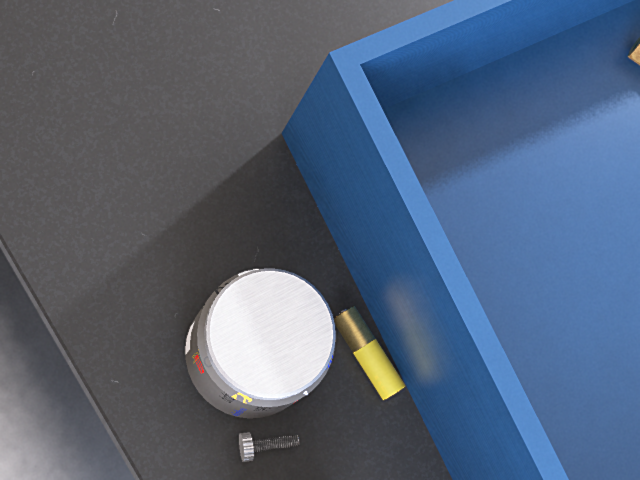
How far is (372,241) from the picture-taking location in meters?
0.98

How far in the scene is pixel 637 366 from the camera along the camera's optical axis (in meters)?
1.08

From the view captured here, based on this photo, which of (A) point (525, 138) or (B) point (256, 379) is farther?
(A) point (525, 138)

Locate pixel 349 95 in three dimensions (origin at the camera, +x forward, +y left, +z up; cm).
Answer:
(90.5, -1.8, 8.6)

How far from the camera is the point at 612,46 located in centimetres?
113.0

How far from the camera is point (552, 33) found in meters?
1.11

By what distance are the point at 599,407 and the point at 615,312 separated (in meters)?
0.07

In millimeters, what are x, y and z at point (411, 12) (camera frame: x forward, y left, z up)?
(1108, -67, 166)

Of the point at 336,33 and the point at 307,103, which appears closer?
the point at 307,103

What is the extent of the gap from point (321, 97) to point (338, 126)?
0.02 meters

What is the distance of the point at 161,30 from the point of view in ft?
3.50

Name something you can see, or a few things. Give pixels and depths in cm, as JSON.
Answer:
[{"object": "bolt", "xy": [263, 444], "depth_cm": 100.6}]

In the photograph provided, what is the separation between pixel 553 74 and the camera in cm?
111.6

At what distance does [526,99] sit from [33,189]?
1.181ft

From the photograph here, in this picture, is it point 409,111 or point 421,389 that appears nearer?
point 421,389

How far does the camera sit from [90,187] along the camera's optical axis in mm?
1034

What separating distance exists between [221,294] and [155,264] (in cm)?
10.7

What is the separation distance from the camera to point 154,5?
1.07 metres
